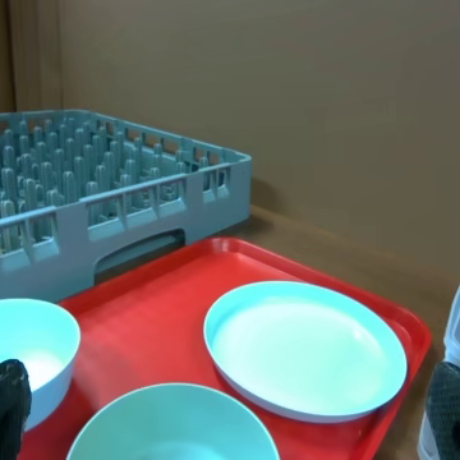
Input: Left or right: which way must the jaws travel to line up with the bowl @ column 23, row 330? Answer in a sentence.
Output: To bring the tool in line with the bowl @ column 23, row 330, nudge it left.
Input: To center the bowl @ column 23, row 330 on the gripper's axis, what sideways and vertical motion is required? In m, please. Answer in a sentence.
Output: The in-plane displacement from the gripper axis to the bowl @ column 23, row 330 amounts to 0.173 meters left and 0.149 meters down.
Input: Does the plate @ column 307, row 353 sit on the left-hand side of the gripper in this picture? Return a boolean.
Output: False
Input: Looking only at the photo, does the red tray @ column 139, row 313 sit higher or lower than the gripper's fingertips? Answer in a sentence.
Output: The red tray @ column 139, row 313 is higher in the photo.
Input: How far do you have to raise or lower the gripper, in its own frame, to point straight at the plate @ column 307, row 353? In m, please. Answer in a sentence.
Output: For the arm to point straight at the plate @ column 307, row 353, its up/down shift in the gripper's own frame is 0.195 meters down.
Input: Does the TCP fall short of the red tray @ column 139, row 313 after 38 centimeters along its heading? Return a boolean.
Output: False
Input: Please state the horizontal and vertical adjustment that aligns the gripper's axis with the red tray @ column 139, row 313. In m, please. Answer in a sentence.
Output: The in-plane displacement from the gripper axis to the red tray @ column 139, row 313 amounts to 0.092 meters left and 0.183 meters down.
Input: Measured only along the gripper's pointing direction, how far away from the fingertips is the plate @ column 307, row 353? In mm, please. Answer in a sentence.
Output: Along the gripper's pointing direction, the plate @ column 307, row 353 lies ahead of the fingertips by 232 millimeters.
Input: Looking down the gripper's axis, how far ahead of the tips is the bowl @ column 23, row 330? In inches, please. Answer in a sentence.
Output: Along where the gripper points, the separation between its tips and the bowl @ column 23, row 330 is 8.1 inches.
